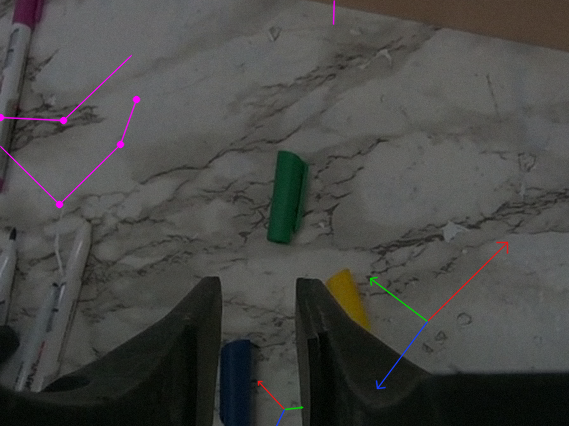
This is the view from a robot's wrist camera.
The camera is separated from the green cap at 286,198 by two hundred twenty-four millimetres.
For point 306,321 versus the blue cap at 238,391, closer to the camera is point 306,321.
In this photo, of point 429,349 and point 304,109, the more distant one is point 304,109.
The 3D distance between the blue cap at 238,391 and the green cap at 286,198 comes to eighty-five millimetres.
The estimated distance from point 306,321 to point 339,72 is one hundred sixty-six millimetres.
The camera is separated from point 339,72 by two hundred forty-three millimetres.
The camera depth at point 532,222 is two hundred six millimetres.
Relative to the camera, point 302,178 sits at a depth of two hundred twenty-nine millimetres.
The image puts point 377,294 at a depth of two hundred fourteen millimetres.
